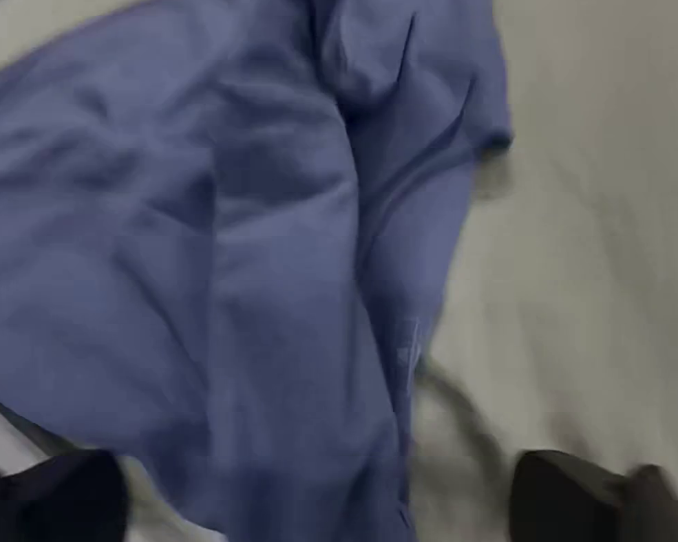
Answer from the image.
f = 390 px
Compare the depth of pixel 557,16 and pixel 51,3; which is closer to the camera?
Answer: Pixel 557,16
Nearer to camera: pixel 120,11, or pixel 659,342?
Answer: Pixel 659,342
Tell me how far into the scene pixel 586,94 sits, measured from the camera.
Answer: 173 millimetres
